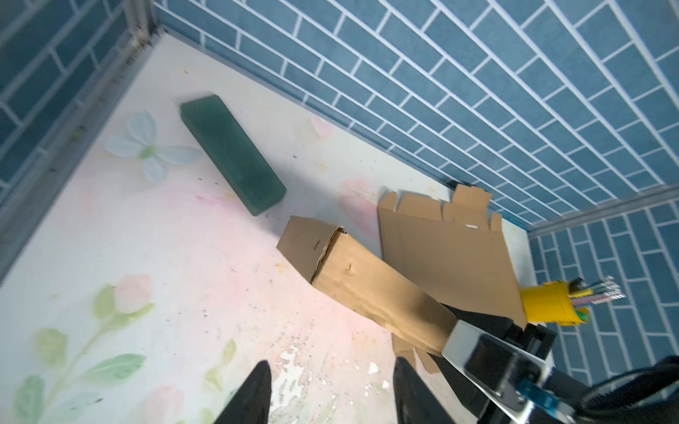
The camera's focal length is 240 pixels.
Which border of the image, left or right, is farther from the dark green block at (213, 125)? Answer: Right
To move the dark green block at (213, 125) closer to the middle of the picture, which way would it have to go, right or left? Answer: Right
